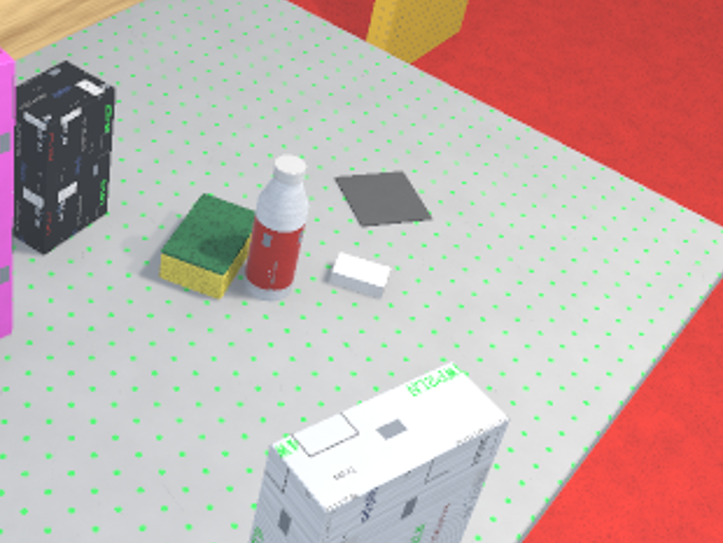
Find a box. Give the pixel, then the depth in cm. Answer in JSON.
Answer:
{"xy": [364, 513], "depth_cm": 83.8}

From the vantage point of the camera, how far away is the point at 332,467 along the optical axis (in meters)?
0.83

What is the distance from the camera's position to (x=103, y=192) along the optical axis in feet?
4.14

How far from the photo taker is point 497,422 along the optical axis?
0.89 m

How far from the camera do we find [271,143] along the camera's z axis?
1440 mm

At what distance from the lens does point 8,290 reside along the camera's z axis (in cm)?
109.5

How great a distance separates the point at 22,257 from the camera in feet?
3.99

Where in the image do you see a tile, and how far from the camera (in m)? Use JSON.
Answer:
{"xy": [383, 199], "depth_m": 1.396}

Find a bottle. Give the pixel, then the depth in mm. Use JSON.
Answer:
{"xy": [278, 231], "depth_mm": 1177}
